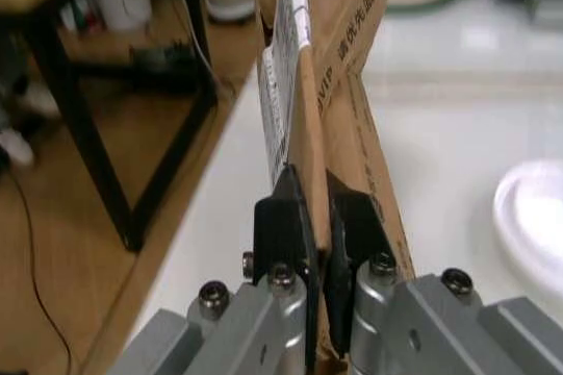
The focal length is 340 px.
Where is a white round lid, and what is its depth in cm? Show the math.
Pixel: (548, 207)
Endpoints: (549, 160), (549, 293)
Size in pixels = 293 - 160 = 133 px
Actual size ≈ 9.2 cm
Distance from the camera = focal length * actual size / size in pixels = 340 * 9.2 / 133 = 23.5 cm
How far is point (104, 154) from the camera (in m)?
1.037
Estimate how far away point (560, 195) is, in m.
0.244
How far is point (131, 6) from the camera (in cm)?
225.9
